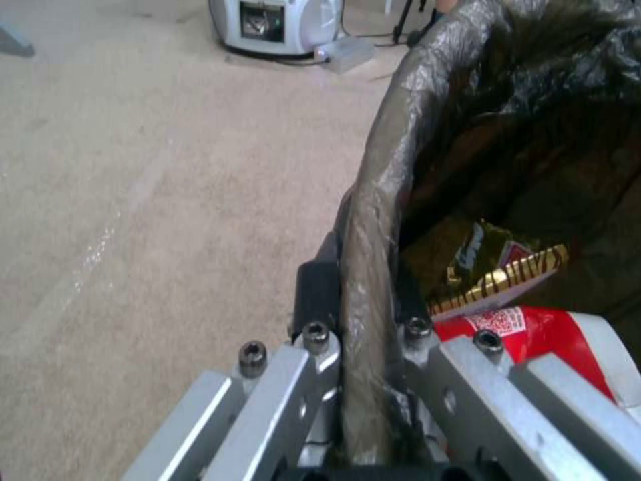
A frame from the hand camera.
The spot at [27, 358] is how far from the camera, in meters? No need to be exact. It's about 0.39 meters away.
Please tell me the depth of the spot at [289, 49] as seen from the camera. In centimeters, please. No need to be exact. The depth is 105 centimeters.
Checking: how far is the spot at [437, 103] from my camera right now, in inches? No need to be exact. Estimated at 6 inches.
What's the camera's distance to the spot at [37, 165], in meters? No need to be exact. Roughly 0.61 meters.
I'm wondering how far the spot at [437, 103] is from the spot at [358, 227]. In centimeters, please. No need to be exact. They're about 6 centimeters apart.
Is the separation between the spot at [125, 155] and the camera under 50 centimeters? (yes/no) No
